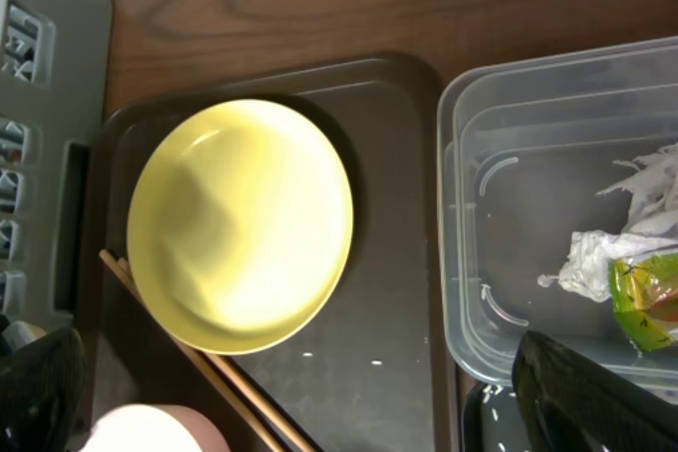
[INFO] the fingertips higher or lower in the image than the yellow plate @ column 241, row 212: Lower.
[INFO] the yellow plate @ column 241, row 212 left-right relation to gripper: Left.
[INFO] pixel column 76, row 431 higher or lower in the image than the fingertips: Lower.
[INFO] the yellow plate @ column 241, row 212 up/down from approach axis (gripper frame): 7.1 cm down.
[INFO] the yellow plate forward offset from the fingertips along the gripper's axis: 23.2 cm.
